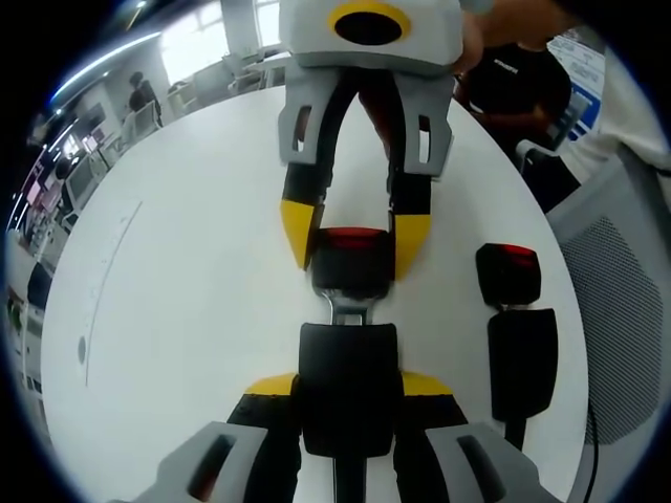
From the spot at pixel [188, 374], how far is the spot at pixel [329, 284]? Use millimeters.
approximately 126 mm
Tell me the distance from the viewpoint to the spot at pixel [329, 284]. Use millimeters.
approximately 132 mm
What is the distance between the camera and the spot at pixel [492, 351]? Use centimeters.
approximately 11.7 cm
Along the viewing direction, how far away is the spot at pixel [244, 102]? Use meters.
approximately 0.369 m
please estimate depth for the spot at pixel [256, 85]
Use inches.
approximately 43.9 in
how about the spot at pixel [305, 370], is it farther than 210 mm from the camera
no
